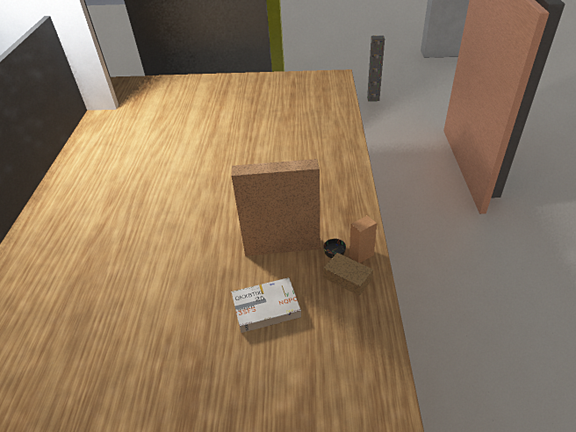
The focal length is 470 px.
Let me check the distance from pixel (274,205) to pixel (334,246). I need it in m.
0.21

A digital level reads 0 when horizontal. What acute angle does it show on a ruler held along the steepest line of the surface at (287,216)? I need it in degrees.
90

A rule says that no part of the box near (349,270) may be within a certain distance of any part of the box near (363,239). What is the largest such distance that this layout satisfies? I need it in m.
0.02

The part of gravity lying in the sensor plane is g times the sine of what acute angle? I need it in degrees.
49

